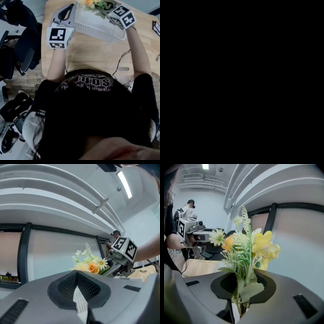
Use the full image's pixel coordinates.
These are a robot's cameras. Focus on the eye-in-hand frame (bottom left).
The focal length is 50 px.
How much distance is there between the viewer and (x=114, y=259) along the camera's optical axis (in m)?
0.18

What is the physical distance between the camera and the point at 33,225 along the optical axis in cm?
66.1

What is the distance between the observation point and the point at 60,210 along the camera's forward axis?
0.77 metres

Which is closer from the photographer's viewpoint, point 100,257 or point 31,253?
point 31,253

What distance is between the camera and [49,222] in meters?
0.75

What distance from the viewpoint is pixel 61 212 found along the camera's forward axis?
727mm

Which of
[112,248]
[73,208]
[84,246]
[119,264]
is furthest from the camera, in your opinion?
[84,246]

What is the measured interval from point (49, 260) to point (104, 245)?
6.435ft

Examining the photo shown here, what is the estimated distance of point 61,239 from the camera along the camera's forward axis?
95.7 cm

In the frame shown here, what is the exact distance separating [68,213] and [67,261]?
2.778ft

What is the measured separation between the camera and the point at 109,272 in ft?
0.50

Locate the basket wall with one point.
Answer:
[80, 303]

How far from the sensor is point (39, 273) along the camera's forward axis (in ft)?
1.79

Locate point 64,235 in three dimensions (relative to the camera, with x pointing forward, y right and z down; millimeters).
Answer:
(1027, -308, -171)

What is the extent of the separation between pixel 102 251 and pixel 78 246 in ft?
2.56

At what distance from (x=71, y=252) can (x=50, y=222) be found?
642mm

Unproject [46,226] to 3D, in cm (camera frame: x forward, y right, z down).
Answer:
(79.5, -58.4, -31.0)

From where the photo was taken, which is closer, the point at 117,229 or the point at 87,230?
the point at 87,230

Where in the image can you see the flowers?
(90, 265)
